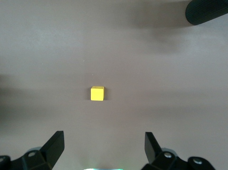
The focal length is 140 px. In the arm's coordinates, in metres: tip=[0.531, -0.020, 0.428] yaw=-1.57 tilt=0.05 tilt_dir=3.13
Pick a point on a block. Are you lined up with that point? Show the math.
Block: at (97, 93)
Where the gripper would land: (111, 82)
Error right in the image: about -0.055 m
Error up in the image: about -0.035 m
Image right, in the arm's axes = (cos(yaw), sin(yaw)) = (cos(-1.57), sin(-1.57)) = (0.001, -1.000)
Image up, in the arm's axes = (-sin(yaw), cos(yaw)) = (1.000, 0.001)
Move = error right * image right + error up * image up = -0.055 * (0.001, -1.000) + (-0.035) * (1.000, 0.001) = (-0.035, 0.055) m
New position = tip + move = (0.531, -0.020) + (-0.035, 0.055) = (0.496, 0.035) m
Length of the move = sqrt((-0.035)^2 + 0.055^2) = 0.065 m
Lined up (within 0.02 m)? 0.065 >= 0.02, so no
